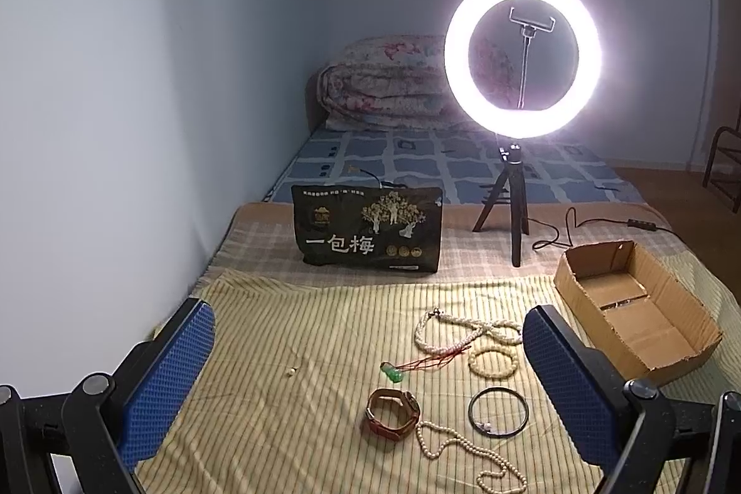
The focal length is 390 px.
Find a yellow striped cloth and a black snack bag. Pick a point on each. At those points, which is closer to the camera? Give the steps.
Yellow striped cloth: at (268, 472), depth ≈ 31.3 cm
Black snack bag: at (351, 226), depth ≈ 61.3 cm
Compare the depths: 31.3 < 61.3
Answer: yellow striped cloth
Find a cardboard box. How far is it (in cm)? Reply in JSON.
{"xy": [637, 314], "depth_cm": 46.6}
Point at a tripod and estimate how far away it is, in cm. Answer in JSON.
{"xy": [512, 175], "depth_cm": 62.1}
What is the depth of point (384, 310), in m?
0.54
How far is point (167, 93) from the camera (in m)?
0.52
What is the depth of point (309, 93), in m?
1.35
